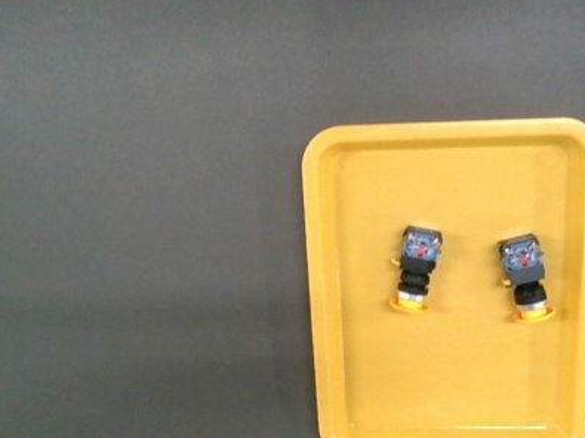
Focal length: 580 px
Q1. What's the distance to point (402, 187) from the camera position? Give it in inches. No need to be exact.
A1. 21 inches

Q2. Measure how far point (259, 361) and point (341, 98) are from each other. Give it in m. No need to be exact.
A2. 0.28 meters

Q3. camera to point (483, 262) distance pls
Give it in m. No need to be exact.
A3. 0.53 meters

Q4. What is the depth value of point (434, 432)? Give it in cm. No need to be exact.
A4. 56 centimeters

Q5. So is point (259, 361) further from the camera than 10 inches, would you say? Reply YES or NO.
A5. YES

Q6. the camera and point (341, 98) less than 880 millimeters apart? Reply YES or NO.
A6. YES

